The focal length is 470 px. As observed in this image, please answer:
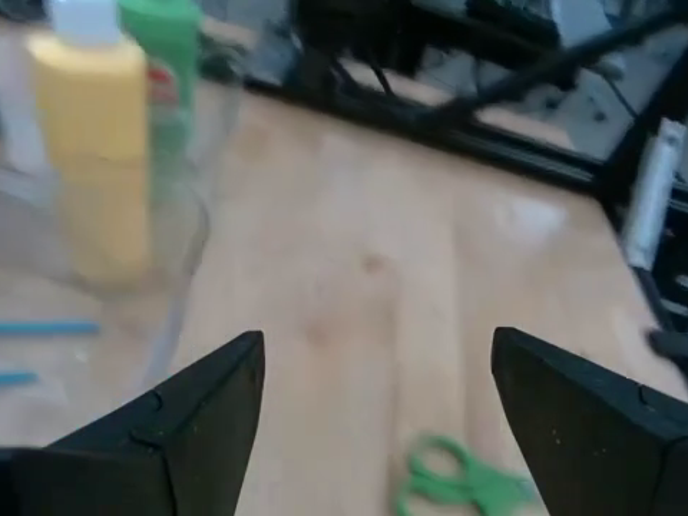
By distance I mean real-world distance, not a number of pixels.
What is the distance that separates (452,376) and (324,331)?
0.089m

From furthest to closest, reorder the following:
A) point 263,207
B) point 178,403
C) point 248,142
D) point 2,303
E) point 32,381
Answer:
point 248,142
point 263,207
point 2,303
point 32,381
point 178,403

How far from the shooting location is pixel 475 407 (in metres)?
0.294

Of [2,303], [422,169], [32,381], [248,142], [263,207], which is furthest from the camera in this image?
[422,169]

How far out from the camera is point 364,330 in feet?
1.036

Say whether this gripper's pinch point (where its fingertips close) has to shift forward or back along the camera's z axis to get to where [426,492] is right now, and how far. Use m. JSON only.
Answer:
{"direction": "forward", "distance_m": 0.134}

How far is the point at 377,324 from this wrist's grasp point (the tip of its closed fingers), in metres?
0.215

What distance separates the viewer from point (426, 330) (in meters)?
0.330

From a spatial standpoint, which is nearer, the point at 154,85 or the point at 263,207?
the point at 154,85

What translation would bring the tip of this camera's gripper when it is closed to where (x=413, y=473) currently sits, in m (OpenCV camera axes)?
(0.030, 0.097, 0.140)

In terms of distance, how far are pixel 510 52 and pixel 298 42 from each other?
0.413 m

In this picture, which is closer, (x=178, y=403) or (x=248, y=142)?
(x=178, y=403)

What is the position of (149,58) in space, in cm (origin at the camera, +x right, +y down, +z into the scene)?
(-11.4, -11.7, 26.8)

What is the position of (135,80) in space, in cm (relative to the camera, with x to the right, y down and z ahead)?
(-9.8, -8.3, 21.5)

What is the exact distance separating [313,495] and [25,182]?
0.295 metres

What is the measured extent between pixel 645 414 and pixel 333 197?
1.192ft

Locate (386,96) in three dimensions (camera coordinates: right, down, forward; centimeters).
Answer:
(4.8, -18.5, 53.5)

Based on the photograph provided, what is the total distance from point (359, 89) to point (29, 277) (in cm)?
38.8

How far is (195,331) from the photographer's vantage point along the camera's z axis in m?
0.280

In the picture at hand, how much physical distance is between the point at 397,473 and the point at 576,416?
0.644 feet

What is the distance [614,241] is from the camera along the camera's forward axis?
0.488 metres

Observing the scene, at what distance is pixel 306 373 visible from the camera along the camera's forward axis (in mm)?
280

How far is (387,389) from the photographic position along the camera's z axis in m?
0.286

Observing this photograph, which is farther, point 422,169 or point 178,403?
point 422,169

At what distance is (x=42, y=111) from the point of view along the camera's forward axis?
8.41 inches

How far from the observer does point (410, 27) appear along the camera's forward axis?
2.570 feet

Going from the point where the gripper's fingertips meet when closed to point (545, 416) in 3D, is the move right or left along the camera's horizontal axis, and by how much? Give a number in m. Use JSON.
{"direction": "right", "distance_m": 0.030}
